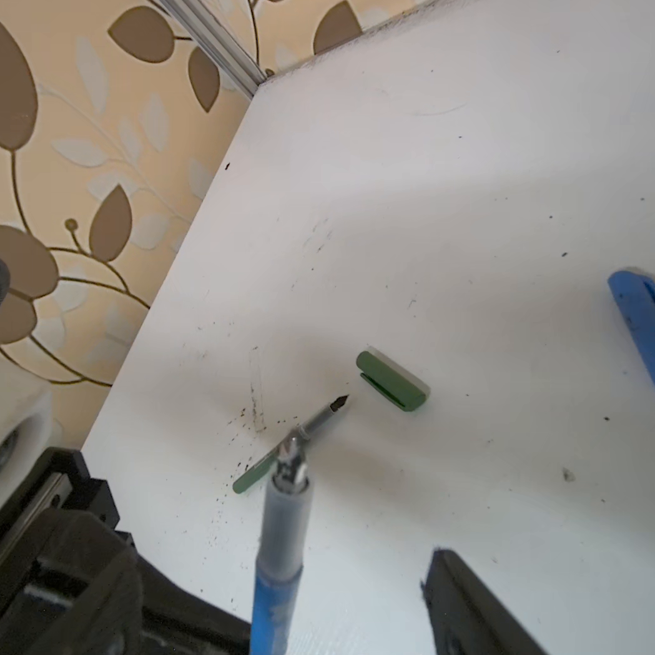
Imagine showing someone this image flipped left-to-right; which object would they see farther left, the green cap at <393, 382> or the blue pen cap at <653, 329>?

the blue pen cap

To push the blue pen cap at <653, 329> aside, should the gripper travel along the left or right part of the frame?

right

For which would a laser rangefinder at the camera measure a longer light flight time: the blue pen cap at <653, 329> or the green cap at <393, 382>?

the green cap

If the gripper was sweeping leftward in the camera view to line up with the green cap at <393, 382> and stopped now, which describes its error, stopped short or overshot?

overshot

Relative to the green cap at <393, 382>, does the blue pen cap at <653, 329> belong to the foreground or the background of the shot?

the foreground

